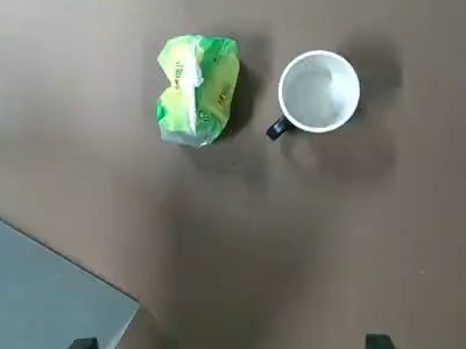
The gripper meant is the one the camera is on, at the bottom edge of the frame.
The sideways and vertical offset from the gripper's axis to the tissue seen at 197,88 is 6.9 centimetres to the left and 12.1 centimetres up.
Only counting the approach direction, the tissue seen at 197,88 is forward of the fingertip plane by 39.7 centimetres.
